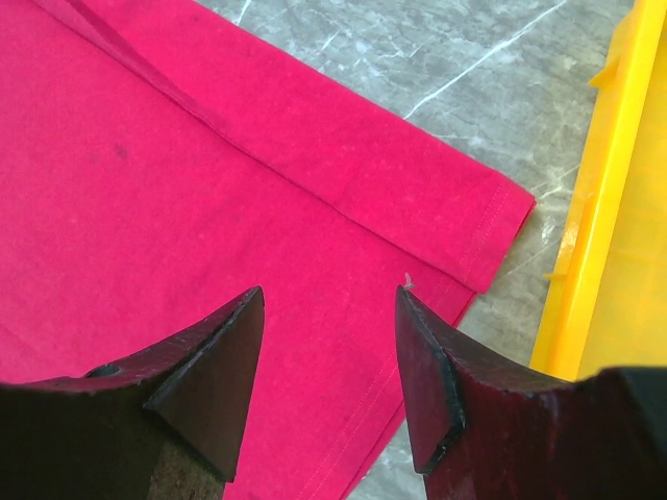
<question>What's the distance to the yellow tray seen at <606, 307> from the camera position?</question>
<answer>25.4 centimetres</answer>
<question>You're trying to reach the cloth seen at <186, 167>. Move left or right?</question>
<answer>Left</answer>
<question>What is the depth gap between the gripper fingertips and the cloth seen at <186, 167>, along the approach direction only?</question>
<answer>13.8 centimetres</answer>
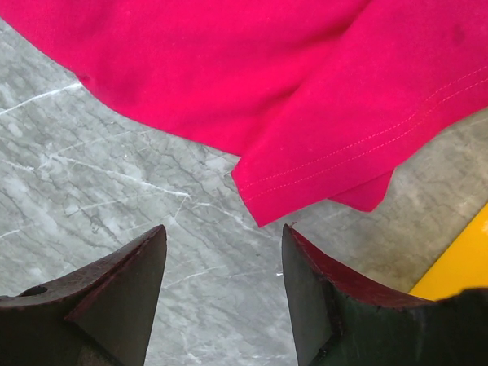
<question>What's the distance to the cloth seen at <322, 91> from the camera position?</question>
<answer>16.3 centimetres</answer>
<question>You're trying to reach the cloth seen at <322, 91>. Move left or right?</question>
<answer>Right</answer>
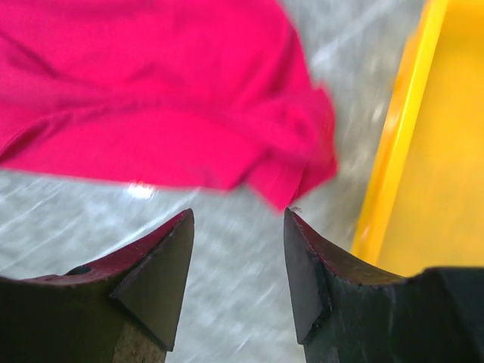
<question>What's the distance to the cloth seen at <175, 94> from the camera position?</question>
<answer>25.8 centimetres</answer>
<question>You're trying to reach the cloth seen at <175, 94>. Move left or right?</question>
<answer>Left</answer>
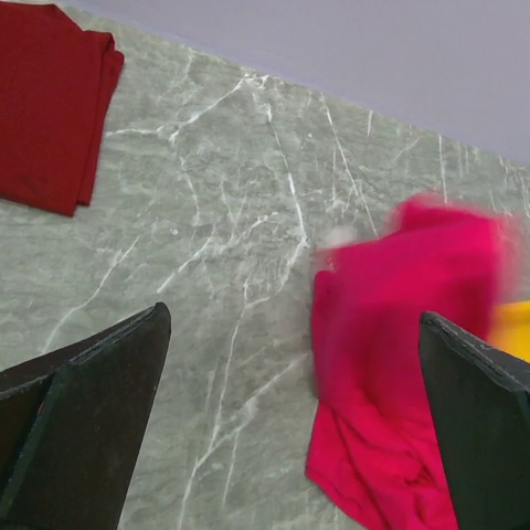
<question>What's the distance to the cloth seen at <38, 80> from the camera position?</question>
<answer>39.4 centimetres</answer>
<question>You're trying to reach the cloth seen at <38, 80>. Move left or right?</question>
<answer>Left</answer>
